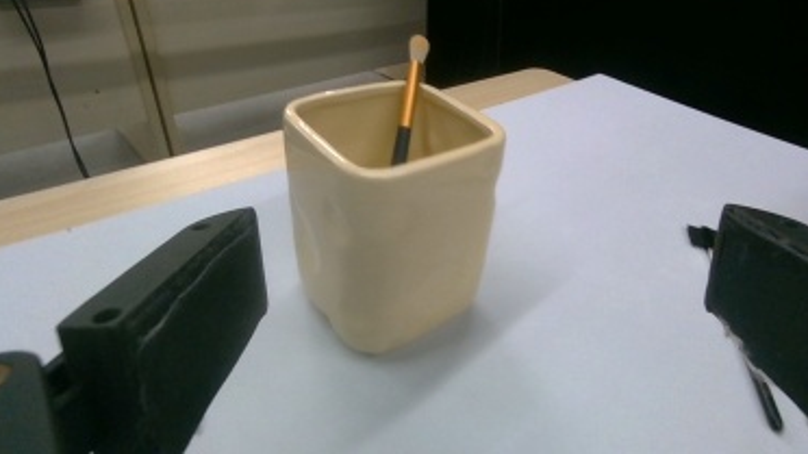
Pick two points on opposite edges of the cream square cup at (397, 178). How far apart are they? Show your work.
True size ≈ 13.3 cm
Edges: (389, 82), (412, 340)
Size in pixels = √((412 - 389)² + (340 - 82)²) = 259 px
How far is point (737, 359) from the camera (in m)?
0.26
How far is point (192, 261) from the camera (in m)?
0.07
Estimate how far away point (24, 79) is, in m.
1.06
